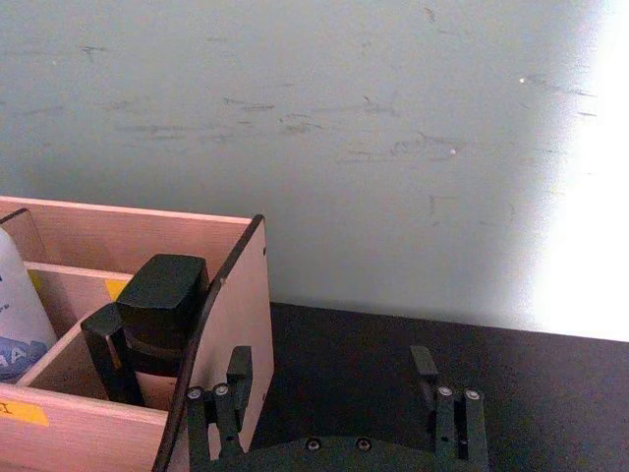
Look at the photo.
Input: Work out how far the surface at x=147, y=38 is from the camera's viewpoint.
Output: 28.3 cm.
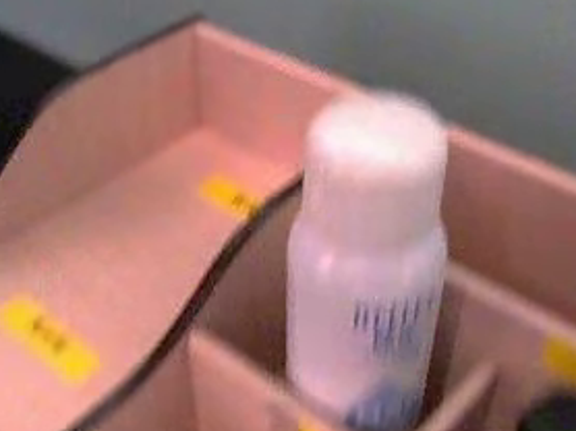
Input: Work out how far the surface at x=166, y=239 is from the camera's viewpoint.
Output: 33.4 cm.
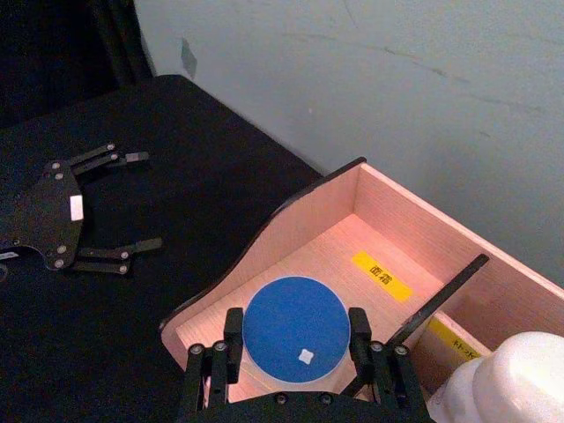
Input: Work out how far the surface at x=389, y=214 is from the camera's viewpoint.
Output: 26.3 cm.
